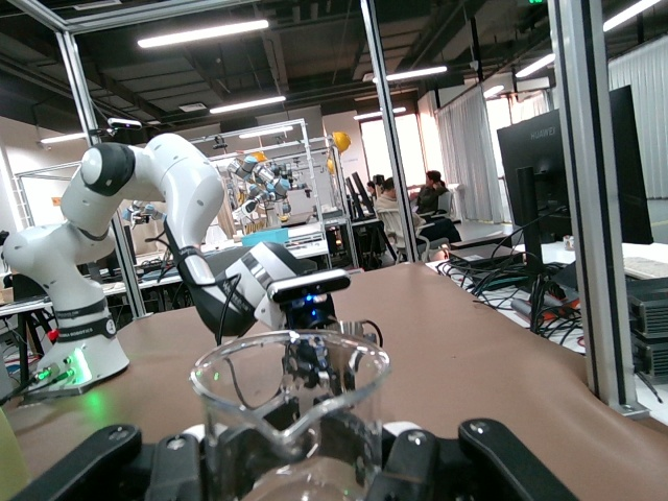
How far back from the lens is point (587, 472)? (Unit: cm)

43.5 centimeters.

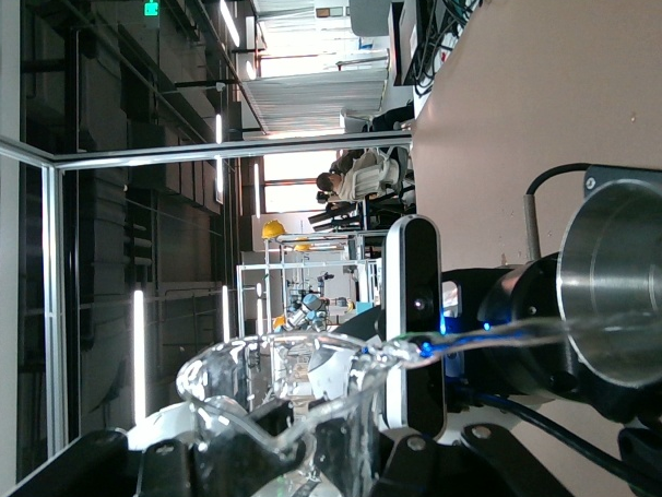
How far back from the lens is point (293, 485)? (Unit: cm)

10.0 centimeters.

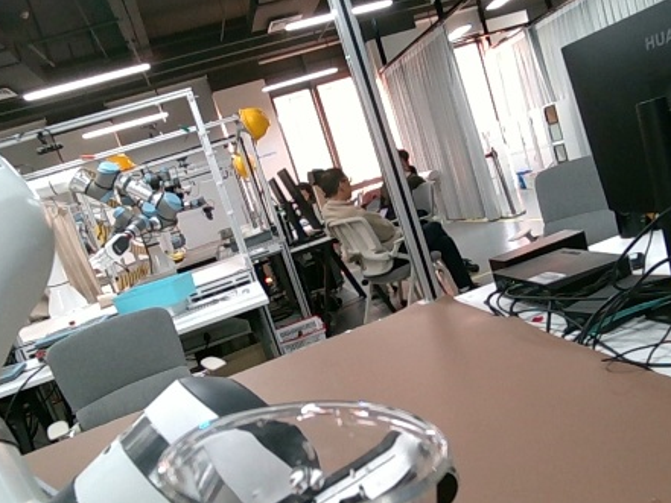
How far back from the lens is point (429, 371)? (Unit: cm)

95.6 centimeters.

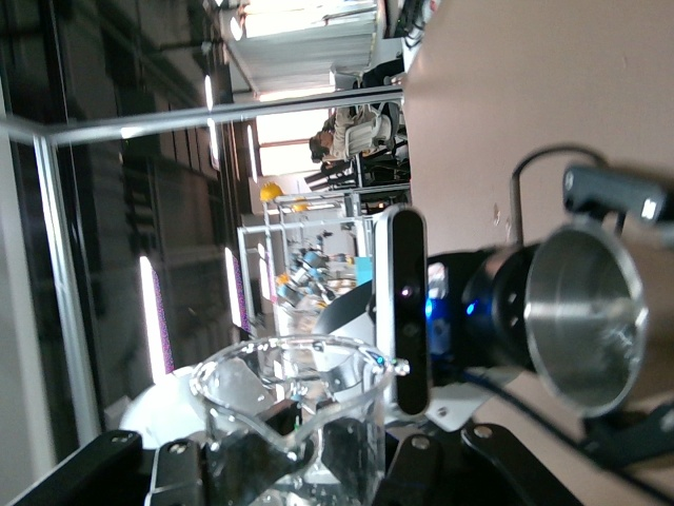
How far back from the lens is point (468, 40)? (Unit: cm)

68.2 centimeters.

